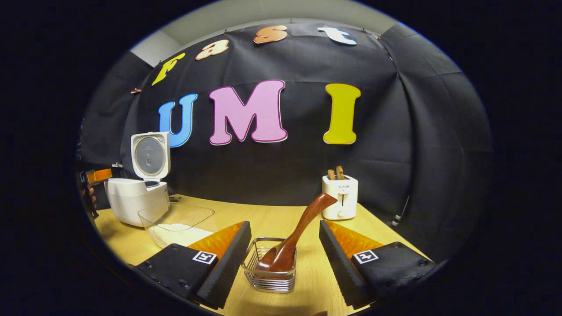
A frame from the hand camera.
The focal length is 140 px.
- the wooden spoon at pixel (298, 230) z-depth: 194 mm
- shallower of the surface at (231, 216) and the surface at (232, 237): the surface at (232, 237)
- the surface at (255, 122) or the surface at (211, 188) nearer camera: the surface at (255, 122)
